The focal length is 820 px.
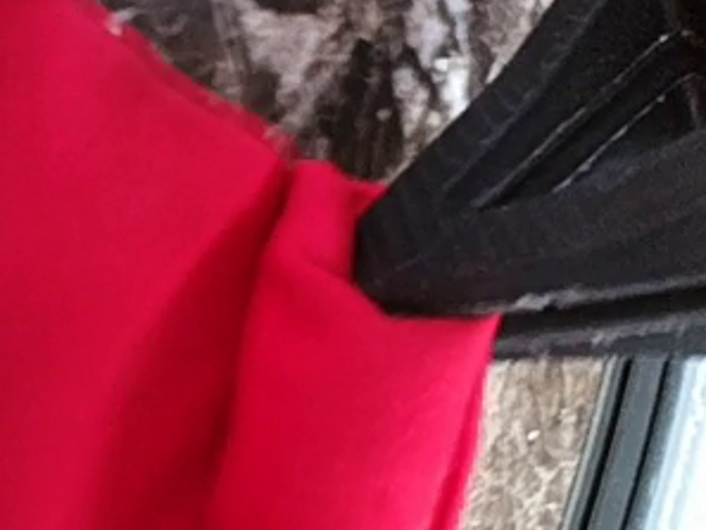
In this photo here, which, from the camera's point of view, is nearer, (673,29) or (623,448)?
(673,29)

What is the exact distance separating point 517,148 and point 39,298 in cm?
6.2

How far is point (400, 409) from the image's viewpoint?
94 mm

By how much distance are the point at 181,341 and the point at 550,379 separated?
10.5 cm

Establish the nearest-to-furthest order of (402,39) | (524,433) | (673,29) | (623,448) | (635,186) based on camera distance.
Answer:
(635,186), (673,29), (402,39), (524,433), (623,448)

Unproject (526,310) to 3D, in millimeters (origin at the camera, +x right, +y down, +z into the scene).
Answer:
(20, 5, 93)

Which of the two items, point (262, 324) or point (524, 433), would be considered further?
point (524, 433)

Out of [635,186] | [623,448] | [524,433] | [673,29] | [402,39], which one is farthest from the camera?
[623,448]

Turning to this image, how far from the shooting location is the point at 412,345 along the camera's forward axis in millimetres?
96

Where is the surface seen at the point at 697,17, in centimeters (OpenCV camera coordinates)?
(5.0, -3.4, 10.6)

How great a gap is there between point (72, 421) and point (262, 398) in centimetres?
2.4

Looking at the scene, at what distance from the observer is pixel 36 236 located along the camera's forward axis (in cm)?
8.5

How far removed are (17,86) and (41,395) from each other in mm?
35

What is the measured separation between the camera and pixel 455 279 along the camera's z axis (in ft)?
0.309

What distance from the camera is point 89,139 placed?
3.47 inches

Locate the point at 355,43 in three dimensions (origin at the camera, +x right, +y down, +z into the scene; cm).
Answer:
(0.1, -3.5, 12.5)

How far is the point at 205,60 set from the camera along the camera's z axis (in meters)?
0.105

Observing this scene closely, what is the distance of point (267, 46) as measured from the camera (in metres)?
0.112

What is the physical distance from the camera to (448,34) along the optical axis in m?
0.144

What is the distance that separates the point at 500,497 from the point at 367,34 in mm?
99

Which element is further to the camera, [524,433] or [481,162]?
[524,433]

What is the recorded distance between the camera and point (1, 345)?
3.24 inches
